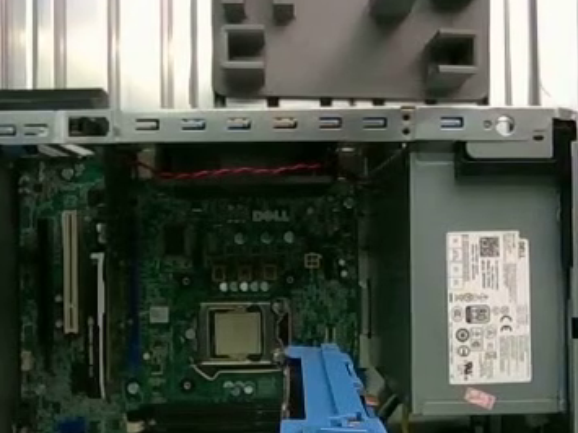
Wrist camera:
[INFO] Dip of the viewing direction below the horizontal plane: 87°
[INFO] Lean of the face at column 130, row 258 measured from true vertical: 5°
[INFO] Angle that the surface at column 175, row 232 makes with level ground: 3°
